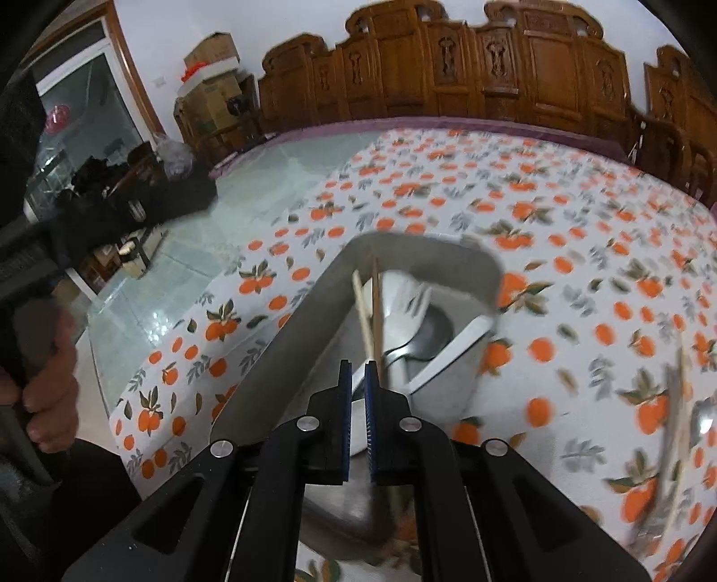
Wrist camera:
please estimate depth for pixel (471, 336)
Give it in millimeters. 187 millimeters
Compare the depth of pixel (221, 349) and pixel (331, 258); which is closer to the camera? pixel (221, 349)
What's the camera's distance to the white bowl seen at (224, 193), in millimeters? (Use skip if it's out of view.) skip
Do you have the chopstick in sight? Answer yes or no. yes
